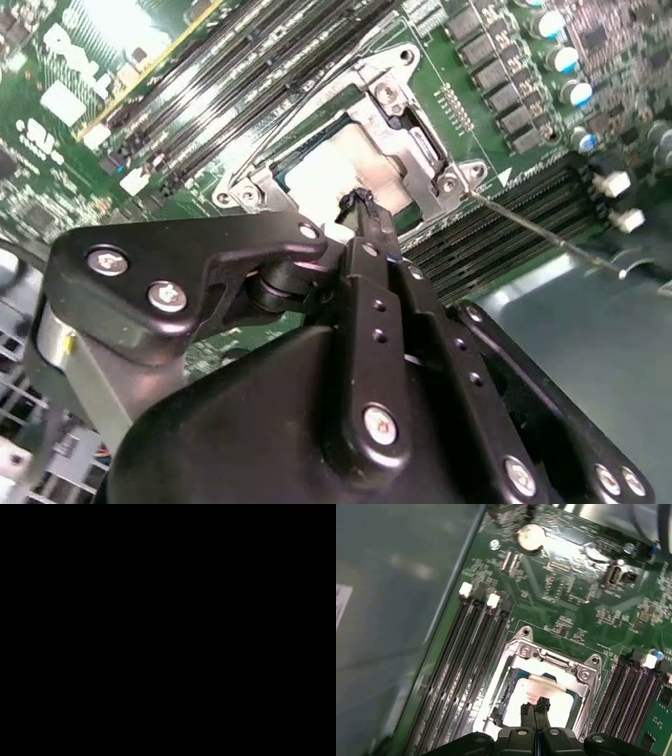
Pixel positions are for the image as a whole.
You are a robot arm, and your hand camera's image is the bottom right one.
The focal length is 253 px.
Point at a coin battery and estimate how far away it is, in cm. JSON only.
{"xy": [530, 536], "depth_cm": 18.7}
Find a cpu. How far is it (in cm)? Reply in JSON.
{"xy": [558, 697], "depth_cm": 18.1}
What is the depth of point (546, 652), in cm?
18.5
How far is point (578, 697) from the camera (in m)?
0.18
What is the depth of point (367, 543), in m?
0.09
